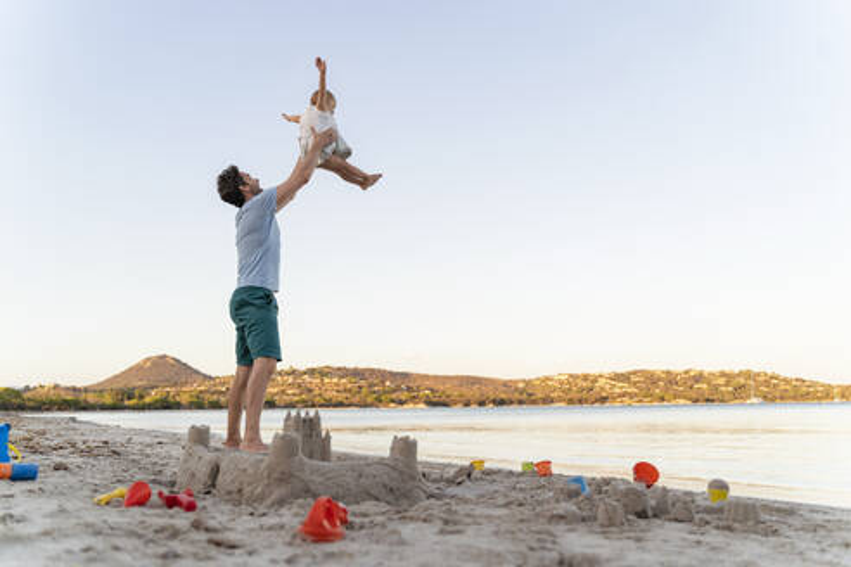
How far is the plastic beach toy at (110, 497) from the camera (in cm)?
366.5
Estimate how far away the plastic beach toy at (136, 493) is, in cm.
362.5
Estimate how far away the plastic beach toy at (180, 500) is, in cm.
356.1
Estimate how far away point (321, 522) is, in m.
2.740
